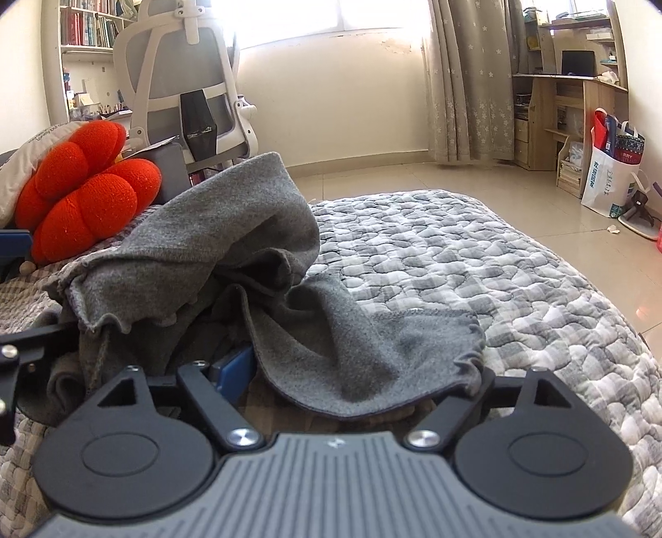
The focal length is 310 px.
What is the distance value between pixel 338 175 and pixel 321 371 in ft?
6.771

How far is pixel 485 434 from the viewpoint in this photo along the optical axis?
52mm

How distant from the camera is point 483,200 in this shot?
1399mm

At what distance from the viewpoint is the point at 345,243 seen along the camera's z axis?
0.284 metres

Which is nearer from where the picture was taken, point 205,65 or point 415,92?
point 205,65

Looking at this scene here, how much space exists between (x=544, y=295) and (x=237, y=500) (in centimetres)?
21.7

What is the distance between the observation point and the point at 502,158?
1.885m

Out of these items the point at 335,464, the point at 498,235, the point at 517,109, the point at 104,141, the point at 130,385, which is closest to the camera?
the point at 335,464

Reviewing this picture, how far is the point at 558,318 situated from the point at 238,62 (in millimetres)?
1280

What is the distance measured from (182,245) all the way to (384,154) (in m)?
2.216

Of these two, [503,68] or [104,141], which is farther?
[503,68]

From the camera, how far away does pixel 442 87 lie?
1.647 metres

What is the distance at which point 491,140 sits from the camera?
5.949 feet

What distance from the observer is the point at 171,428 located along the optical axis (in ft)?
0.175

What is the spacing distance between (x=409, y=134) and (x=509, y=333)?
87.42 inches

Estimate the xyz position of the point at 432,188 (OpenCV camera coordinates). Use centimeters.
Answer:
(56.2, -48.9, 163.7)

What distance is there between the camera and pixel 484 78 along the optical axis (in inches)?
62.51

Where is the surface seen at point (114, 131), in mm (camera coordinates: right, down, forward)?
(-503, -328, 515)

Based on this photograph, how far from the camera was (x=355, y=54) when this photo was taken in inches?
69.12

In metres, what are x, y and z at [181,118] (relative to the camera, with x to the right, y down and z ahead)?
(-0.517, -0.528, 0.853)

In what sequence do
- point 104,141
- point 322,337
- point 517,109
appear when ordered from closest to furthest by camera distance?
point 322,337 → point 104,141 → point 517,109

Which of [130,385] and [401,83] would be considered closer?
[130,385]

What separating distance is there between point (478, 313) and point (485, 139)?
6.996ft
